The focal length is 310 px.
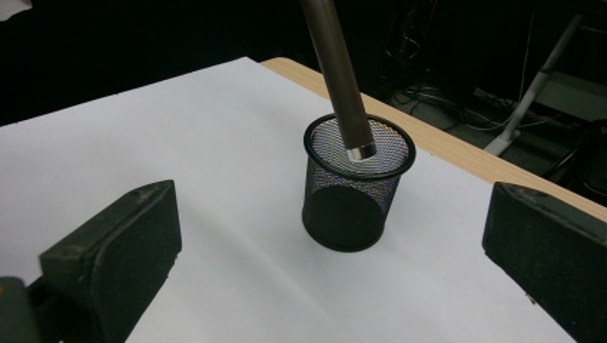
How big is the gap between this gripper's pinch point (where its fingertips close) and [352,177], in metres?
0.11

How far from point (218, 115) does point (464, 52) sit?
155.4cm

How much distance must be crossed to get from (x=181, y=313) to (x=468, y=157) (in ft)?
1.34

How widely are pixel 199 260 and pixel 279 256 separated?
0.07m

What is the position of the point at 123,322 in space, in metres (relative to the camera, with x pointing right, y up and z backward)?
(-0.035, -0.030, -0.061)

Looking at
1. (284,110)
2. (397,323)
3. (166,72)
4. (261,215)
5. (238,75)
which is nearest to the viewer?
(397,323)

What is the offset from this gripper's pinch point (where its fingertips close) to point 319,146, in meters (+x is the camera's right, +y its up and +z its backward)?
(0.006, 0.028, -0.166)

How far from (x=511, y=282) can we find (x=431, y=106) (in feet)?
5.50

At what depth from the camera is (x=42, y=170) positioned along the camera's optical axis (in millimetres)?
345

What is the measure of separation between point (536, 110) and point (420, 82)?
65.4 cm

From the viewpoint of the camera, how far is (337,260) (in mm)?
281

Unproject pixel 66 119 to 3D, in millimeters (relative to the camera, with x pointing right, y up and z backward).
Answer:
(-320, 70, -418)

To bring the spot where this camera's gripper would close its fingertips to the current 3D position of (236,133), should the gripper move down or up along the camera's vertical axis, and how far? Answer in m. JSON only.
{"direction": "up", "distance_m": 0.057}

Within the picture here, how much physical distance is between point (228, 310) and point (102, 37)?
0.74 meters

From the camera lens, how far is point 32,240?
27.9 cm

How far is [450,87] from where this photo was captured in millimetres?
1732

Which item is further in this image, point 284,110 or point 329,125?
point 284,110

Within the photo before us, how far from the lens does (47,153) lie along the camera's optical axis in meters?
0.37

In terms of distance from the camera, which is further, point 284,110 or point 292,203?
point 284,110

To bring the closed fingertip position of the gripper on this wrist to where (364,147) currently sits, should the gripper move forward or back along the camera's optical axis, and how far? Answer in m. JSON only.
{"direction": "forward", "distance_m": 0.085}

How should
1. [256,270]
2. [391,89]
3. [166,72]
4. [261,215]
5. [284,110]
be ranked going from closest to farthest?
[256,270] < [261,215] < [284,110] < [166,72] < [391,89]

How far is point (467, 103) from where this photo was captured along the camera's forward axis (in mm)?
1607

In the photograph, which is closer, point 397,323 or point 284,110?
point 397,323

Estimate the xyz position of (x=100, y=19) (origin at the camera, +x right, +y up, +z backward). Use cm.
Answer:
(-45.1, 33.9, -68.9)

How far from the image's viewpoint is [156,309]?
0.786 ft

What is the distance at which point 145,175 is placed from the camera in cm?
35.0

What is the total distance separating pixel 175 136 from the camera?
405mm
